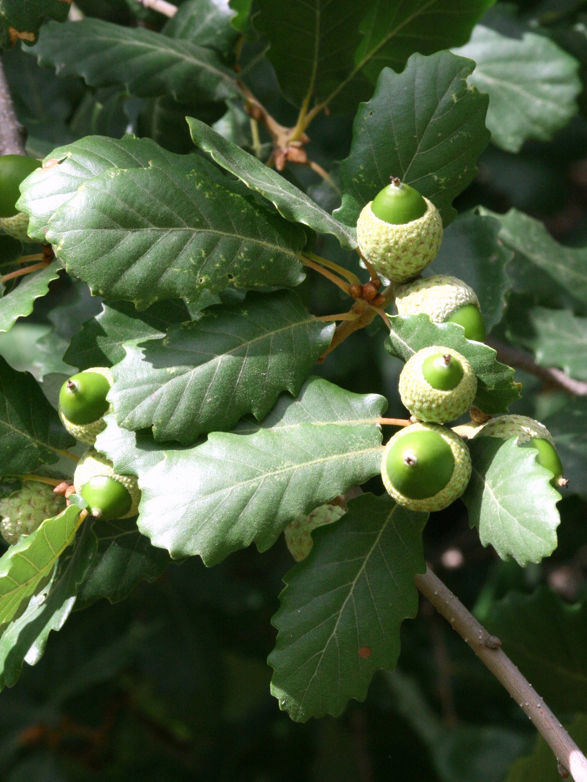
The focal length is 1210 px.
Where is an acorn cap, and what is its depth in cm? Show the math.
Position in the image: (452, 481)
Edges: (404, 507), (457, 435)
Apparent span = sqrt((457 - 404)^2 + (507 - 435)^2) = 89 px
Real span ≈ 1.8 cm
Depth = focal length * real span / apparent span = 1210 * 1.8 / 89 = 24.5 cm
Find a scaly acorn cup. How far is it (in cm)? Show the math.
Position in the image: (399, 232)
Edges: (396, 177), (399, 281)
Apparent span = sqrt((399 - 396)^2 + (281 - 177)^2) = 104 px
Real span ≈ 2.2 cm
Depth = focal length * real span / apparent span = 1210 * 2.2 / 104 = 25.6 cm
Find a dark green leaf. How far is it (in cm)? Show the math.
Position in the image: (260, 474)
Edges: (140, 528), (384, 406)
Apparent span = sqrt((384 - 140)^2 + (528 - 406)^2) = 273 px
Real span ≈ 5.5 cm
Depth = focal length * real span / apparent span = 1210 * 5.5 / 273 = 24.4 cm
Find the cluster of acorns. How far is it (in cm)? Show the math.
Position in the image: (434, 368)
Edges: (395, 178), (460, 494)
Apparent span = sqrt((460 - 395)^2 + (494 - 178)^2) = 323 px
Real span ≈ 6.7 cm
Depth = focal length * real span / apparent span = 1210 * 6.7 / 323 = 25.1 cm
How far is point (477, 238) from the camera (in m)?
0.335
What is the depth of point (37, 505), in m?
0.276
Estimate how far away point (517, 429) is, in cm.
25.4
